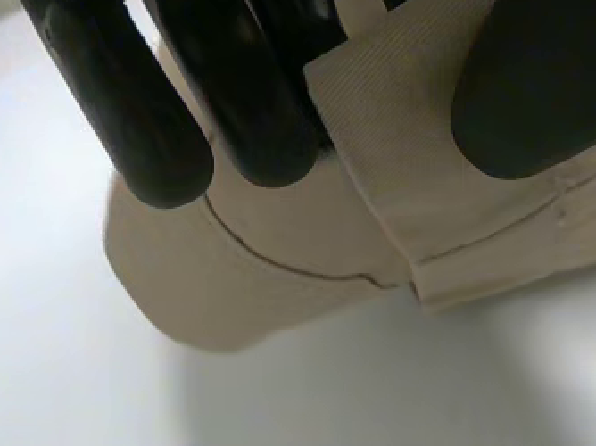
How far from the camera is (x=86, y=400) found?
0.742 feet

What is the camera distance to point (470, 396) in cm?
17.3

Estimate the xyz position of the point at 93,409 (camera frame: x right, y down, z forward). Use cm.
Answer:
(-6.2, 5.7, 22.3)

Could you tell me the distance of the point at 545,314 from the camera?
0.583 feet

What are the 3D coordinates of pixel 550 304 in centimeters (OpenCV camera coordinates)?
(6.6, 2.1, 18.0)

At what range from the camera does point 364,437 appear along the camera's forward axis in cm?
17.7

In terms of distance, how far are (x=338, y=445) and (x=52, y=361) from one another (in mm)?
116

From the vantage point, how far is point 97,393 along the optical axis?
0.743ft

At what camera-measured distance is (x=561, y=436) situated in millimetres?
156

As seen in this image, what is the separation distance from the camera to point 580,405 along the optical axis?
159 millimetres

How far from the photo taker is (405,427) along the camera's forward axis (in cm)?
17.4

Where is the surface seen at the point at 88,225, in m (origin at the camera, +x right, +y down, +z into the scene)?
(-0.087, 0.001, 0.300)

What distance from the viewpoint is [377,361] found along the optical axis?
191mm
